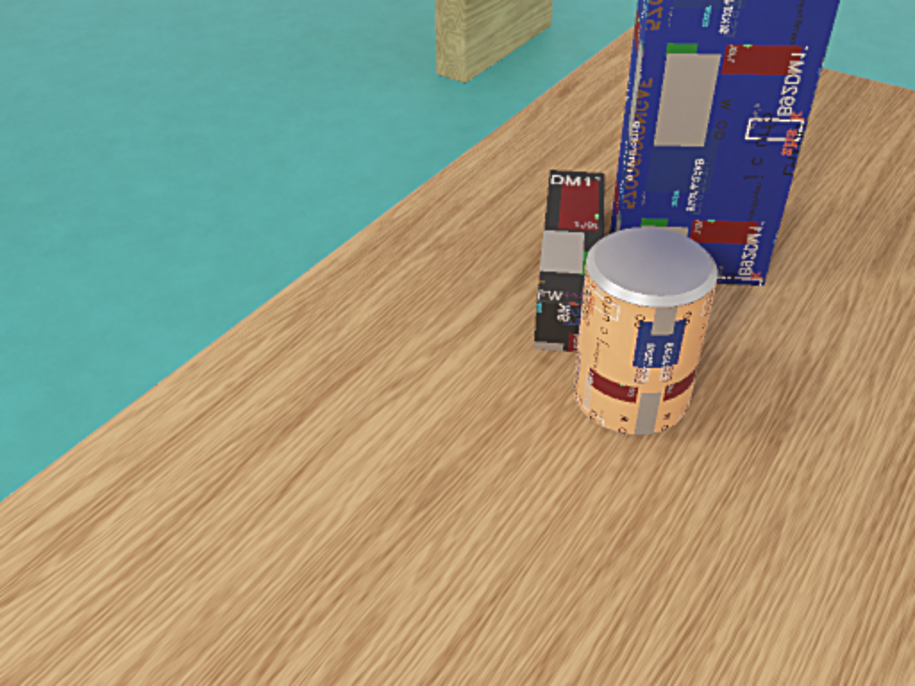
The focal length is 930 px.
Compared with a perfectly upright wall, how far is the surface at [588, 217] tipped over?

90°.

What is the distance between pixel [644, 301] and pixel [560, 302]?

4 in.

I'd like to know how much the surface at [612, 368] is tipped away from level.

90°.

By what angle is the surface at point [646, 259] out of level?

0°.

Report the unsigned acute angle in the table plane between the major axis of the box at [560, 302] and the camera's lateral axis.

83°.

